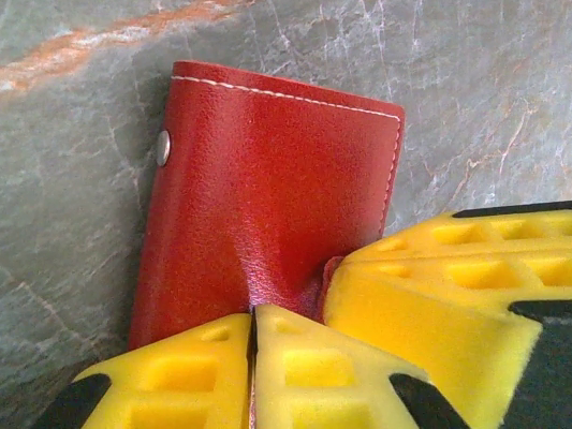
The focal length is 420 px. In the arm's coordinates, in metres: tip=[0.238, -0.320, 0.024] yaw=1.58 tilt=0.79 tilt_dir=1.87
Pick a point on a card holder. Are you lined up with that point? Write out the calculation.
Card holder: pixel (273, 193)
Going straight down, the gripper lands at: (212, 304)
Error right in the image ≈ 0.005 m
Error up in the image ≈ 0.031 m
Image right, in the arm's axes = (cos(yaw), sin(yaw)) = (cos(1.58), sin(1.58)) = (-0.009, 1.000)
Image up, in the arm's axes = (-sin(yaw), cos(yaw)) = (-1.000, -0.009)
Move = error right × image right + error up × image up = 0.005 × (-0.009, 1.000) + 0.031 × (-1.000, -0.009) = (-0.031, 0.005) m
Target = tip + move = (0.238, -0.320) + (-0.031, 0.005) = (0.207, -0.315) m
Distance to move = √((-0.031)² + 0.005²) = 0.031 m
Lined up (within 0.02 m)? 0.031 ≥ 0.02, so no
